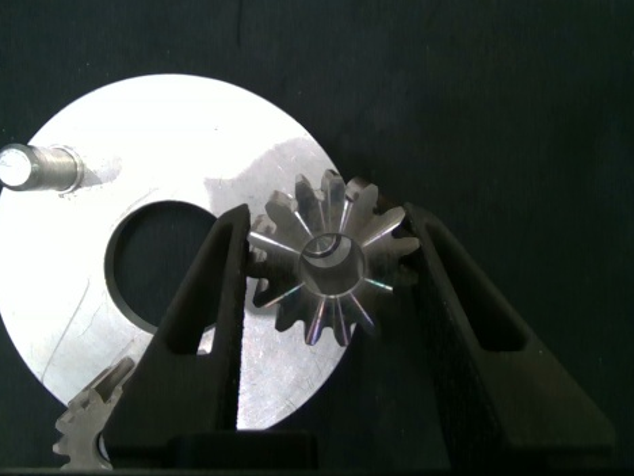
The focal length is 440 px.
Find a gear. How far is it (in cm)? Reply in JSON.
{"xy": [321, 232], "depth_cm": 10.0}
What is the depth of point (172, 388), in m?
0.070
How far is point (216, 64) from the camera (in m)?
0.156
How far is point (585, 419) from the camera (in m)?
0.065
